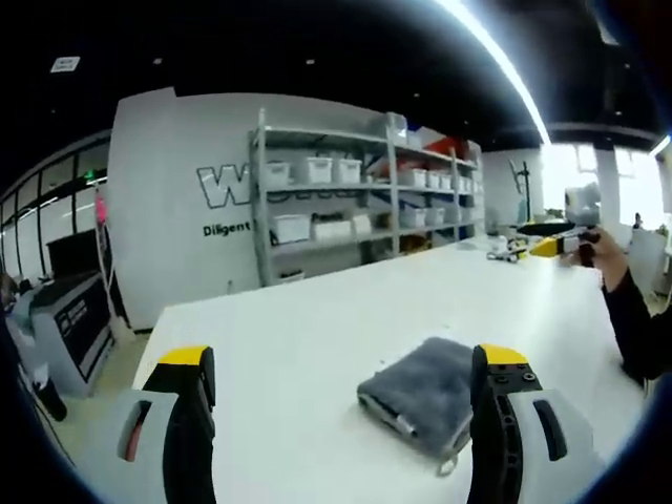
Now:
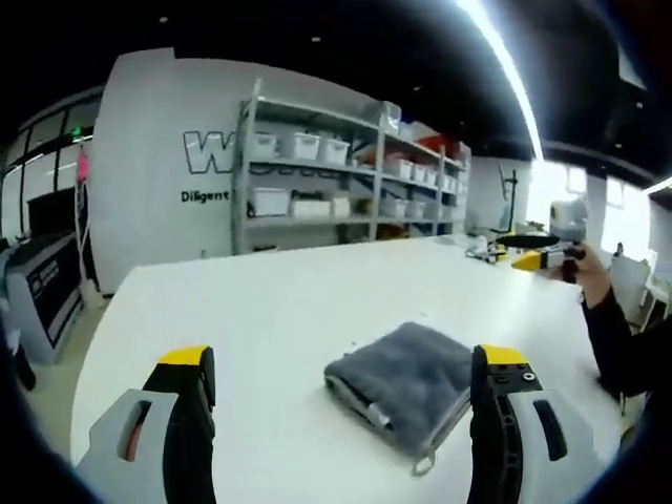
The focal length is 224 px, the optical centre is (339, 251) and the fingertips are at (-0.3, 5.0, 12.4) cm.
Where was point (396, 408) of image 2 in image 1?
[419, 418]
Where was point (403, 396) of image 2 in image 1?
[426, 406]
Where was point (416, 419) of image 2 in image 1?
[437, 426]
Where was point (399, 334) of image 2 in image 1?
[423, 350]
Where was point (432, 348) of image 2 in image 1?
[452, 359]
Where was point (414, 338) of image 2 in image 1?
[437, 352]
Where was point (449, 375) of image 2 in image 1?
[468, 383]
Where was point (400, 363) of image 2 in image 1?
[422, 377]
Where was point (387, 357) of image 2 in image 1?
[409, 373]
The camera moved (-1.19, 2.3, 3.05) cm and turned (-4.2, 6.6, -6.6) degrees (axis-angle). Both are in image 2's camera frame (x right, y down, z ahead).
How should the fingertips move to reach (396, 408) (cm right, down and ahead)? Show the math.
Match in image 1: (419, 418)
Lens distortion: too large to triangulate
Estimated depth ≈ 18.6 cm
Right of the camera ≈ 5.9 cm
Down from the camera ≈ 16.5 cm
From the fingertips = (right, down, depth) - fingertips = (5.9, 16.5, 18.6) - (-0.3, 5.0, 12.4) = (6.2, 11.5, 6.2) cm
If I closed now, would that point be between the fingertips? no
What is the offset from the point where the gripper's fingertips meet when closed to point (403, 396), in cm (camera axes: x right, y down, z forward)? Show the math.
Match in image 1: (426, 406)
Lens distortion: too large to triangulate
Estimated depth ≈ 20.2 cm
Right of the camera ≈ 7.1 cm
Down from the camera ≈ 16.1 cm
From the fingertips = (right, down, depth) - fingertips = (7.1, 16.1, 20.2) - (-0.3, 5.0, 12.4) = (7.4, 11.1, 7.8) cm
If I closed now, would that point be between the fingertips? no
